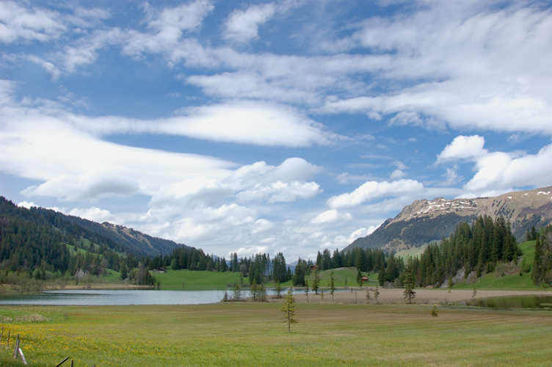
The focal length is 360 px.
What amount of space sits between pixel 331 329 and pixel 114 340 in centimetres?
2670

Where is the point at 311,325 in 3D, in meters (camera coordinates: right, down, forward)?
(5.23, 20.88, 52.97)

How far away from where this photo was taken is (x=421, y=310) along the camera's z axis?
77.1 metres

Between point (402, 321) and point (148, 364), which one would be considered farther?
point (402, 321)

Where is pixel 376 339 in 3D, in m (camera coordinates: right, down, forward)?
(10.63, 16.44, 37.97)

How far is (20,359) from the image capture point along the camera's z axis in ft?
63.9

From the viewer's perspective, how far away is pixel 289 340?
3728 centimetres

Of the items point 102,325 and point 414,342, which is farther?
point 102,325

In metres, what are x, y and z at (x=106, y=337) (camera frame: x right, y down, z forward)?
(-16.71, 15.12, 35.44)

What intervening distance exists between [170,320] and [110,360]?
3885 centimetres

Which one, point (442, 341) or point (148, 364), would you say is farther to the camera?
point (442, 341)

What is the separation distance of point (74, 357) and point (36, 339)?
26.5 ft

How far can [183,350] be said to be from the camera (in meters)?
29.0

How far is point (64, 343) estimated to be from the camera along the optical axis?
28.8 metres

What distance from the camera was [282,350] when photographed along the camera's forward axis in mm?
30812

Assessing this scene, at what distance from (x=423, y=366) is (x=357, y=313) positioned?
51060 mm

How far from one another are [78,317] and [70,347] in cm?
4100

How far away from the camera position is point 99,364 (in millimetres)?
22203

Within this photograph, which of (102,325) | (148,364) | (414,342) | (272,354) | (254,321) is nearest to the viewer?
(148,364)

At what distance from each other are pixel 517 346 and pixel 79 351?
36.0 metres

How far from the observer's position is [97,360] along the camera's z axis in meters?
23.2

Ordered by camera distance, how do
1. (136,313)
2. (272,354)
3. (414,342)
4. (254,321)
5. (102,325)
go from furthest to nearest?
(136,313) > (254,321) > (102,325) > (414,342) > (272,354)

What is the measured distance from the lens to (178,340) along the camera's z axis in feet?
116
